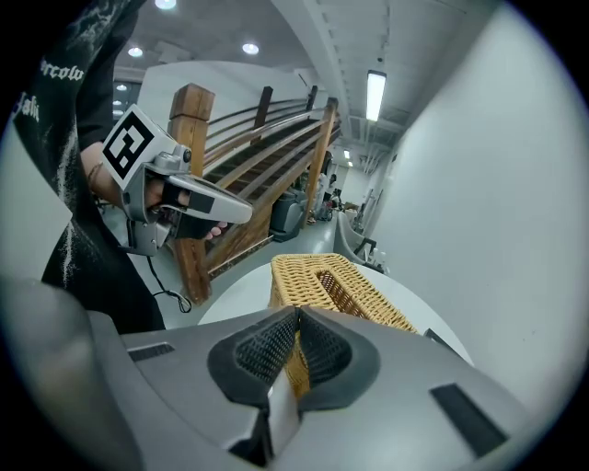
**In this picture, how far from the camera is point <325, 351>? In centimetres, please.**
Estimated at 6.9 centimetres.

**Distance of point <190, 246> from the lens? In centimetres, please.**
It's 69.4 centimetres away.

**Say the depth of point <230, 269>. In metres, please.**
Roughly 1.326 metres from the viewpoint.

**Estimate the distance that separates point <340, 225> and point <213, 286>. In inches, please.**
I'd say 45.6 inches.

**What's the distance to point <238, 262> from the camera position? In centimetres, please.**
It's about 145.3 centimetres away.

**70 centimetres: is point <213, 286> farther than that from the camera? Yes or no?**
Yes

